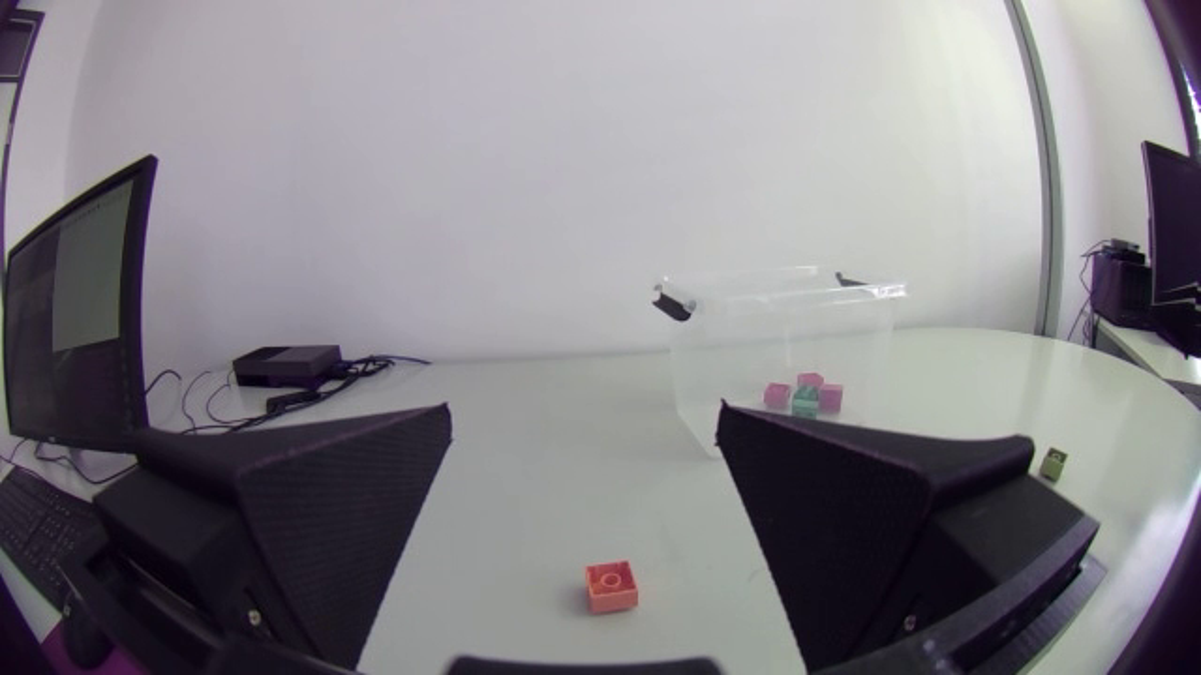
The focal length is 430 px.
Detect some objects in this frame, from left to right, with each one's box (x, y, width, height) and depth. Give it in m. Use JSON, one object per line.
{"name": "pink toy block", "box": [585, 561, 53, 52], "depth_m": 0.242}
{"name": "clear plastic box", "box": [655, 266, 251, 192], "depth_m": 0.378}
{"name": "pink toy block", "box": [764, 382, 28, 29], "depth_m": 0.409}
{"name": "pink toy block", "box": [818, 384, 25, 28], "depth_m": 0.421}

